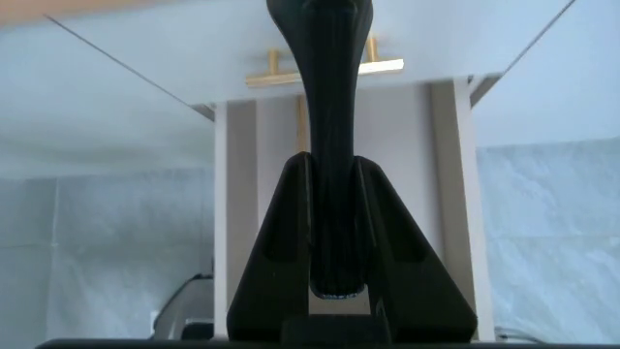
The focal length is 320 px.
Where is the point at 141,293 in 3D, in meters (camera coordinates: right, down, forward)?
(-0.541, 0.383, 1.015)

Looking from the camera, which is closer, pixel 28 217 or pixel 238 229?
pixel 238 229

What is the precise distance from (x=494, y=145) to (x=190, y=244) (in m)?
0.918

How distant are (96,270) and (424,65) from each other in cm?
117.4

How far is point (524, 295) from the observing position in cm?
82.5

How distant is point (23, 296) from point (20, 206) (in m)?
0.275

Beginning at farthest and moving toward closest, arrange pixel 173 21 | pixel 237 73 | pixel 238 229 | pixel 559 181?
pixel 559 181
pixel 238 229
pixel 237 73
pixel 173 21

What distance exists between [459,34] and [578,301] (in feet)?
2.909

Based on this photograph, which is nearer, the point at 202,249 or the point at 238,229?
the point at 238,229

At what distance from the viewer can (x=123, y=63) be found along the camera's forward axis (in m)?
0.288

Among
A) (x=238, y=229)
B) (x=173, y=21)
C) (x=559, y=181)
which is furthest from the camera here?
(x=559, y=181)

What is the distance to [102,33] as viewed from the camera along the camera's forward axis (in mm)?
240

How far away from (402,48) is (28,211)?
46.45 inches

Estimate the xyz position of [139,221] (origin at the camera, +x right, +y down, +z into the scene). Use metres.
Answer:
(-0.554, 0.153, 1.021)

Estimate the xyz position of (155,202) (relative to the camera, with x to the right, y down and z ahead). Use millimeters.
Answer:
(-496, 90, 1014)

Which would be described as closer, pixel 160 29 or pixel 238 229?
pixel 160 29

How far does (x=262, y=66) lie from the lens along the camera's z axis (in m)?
0.314

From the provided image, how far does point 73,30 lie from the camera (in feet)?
0.771

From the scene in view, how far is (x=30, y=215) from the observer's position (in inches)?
38.04

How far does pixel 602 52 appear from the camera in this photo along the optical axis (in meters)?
0.338

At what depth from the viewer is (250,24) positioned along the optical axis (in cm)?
24.3

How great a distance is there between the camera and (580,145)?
0.824 m

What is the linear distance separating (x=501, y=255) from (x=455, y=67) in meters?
0.684
